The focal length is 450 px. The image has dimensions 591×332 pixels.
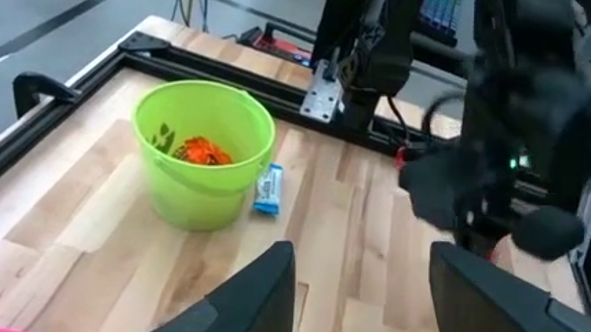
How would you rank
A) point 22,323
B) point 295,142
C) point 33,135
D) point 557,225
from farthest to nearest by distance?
1. point 295,142
2. point 33,135
3. point 22,323
4. point 557,225

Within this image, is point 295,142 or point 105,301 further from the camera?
point 295,142

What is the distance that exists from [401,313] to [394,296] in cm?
2.2

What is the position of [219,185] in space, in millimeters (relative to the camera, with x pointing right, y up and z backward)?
(-74, -19, -447)

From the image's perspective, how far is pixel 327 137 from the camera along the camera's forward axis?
70.3 centimetres

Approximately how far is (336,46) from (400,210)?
403mm

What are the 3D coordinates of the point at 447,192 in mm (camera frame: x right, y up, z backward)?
(134, -23, -386)

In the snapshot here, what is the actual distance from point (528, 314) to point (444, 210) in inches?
12.86

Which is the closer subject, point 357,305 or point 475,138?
point 475,138

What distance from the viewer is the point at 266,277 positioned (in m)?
0.083

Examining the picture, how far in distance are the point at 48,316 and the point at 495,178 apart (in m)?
0.411

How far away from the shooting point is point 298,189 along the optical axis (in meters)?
0.602

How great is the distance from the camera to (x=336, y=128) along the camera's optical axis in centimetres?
70.0

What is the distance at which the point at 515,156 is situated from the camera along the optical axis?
0.356 metres

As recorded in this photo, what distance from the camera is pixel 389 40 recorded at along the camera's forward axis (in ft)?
1.961

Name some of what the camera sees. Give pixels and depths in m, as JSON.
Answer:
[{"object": "blue-and-white bar", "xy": [270, 188], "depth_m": 0.569}, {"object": "green cup", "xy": [204, 150], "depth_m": 0.520}]

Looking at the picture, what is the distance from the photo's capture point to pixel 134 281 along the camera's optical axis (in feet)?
1.474

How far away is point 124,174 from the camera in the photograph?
0.549 m
